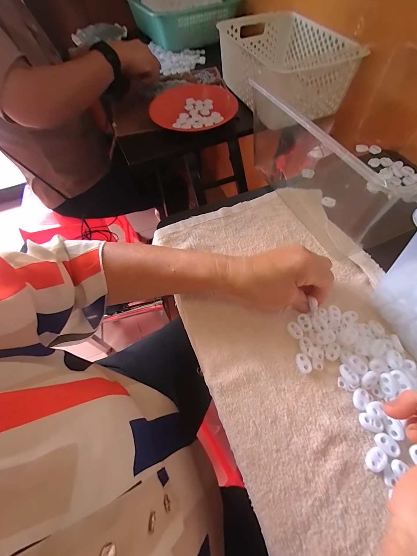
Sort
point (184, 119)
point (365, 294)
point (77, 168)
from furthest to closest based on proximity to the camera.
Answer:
point (77, 168)
point (184, 119)
point (365, 294)

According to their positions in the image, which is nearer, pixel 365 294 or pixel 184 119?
pixel 365 294

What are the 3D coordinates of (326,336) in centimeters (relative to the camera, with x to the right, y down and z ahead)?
(13.8, 6.8, 28.8)

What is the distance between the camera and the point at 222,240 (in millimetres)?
387

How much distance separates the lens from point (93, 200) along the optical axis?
2.459 ft

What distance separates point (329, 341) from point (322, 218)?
209mm

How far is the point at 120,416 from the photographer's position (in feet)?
0.741

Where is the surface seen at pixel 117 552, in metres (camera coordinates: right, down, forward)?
(-0.061, 0.185, 0.166)

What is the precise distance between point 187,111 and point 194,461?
2.239 ft

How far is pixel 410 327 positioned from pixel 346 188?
273mm

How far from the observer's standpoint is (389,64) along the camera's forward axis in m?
0.424

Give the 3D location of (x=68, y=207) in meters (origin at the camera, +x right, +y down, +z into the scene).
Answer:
(-0.426, -0.214, 0.750)

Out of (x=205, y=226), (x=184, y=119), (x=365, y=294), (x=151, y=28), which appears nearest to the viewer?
(x=365, y=294)

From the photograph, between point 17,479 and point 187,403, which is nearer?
point 17,479

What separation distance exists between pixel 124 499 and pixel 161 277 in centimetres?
20.1

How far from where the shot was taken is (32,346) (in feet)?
0.749

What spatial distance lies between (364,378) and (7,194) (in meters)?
1.894

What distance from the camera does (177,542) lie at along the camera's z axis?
208 mm

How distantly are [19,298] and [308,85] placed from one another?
58.9cm

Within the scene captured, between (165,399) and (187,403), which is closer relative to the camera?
(165,399)

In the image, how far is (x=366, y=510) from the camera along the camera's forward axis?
0.221 metres

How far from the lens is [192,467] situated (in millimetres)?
305

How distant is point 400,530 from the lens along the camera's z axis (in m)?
0.159
